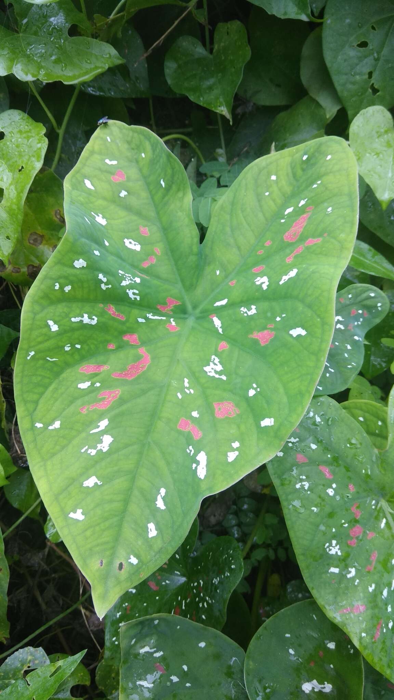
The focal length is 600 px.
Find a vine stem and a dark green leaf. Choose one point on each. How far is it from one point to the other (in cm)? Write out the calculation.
Vine stem: pixel (64, 127), depth ≈ 38.6 cm
Dark green leaf: pixel (209, 68), depth ≈ 39.2 cm
Difference in the image plane ≈ 10.2 cm
Depth difference = 39.2 - 38.6 = 0.6 cm
Straight-line distance = sqrt(difference in the image plane^2 + depth difference^2) = sqrt(10.2^2 + 0.6^2) = 10.2 cm
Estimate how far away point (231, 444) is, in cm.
24.7
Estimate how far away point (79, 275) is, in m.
0.262
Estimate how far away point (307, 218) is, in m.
0.259
